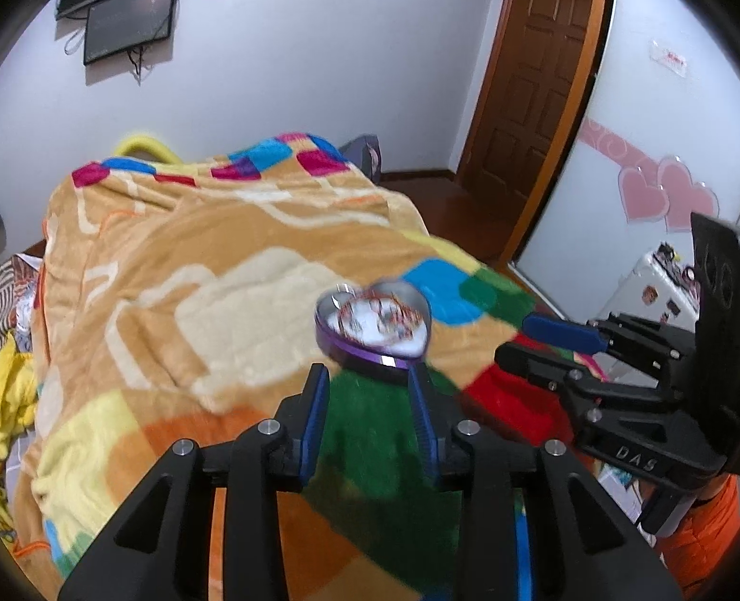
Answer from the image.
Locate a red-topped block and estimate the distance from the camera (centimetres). No red-topped block in view
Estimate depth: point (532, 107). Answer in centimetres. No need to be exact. 130
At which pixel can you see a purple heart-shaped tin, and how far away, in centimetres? (374, 351), 21 cm
